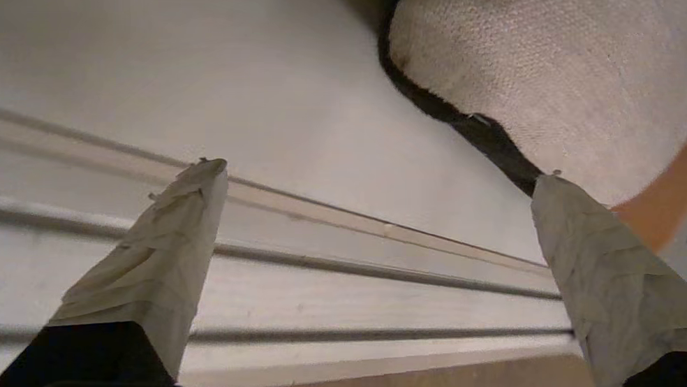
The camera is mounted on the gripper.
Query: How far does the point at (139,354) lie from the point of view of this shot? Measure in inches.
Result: 3.1 inches.
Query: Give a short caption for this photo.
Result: Taped gripper fingers near dark-edged pale fabric
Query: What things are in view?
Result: Two tape-wrapped gripper fingers, a pale textured fabric item with a dark edge, a white surface with ridges or grooves, and a bit of something orange.
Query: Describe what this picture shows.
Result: Two gripper fingers wrapped in light tape reach over a whitish surface with long parallel ridges, near a light woven-looking item with a black border.
